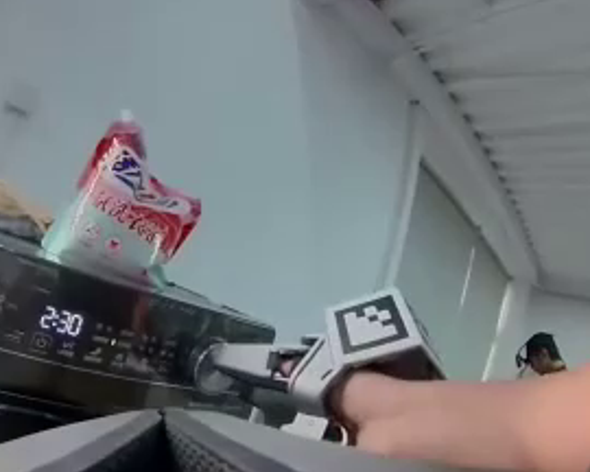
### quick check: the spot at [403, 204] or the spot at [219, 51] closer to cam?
the spot at [219, 51]

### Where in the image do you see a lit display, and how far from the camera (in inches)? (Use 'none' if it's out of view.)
[62, 324], 10 inches

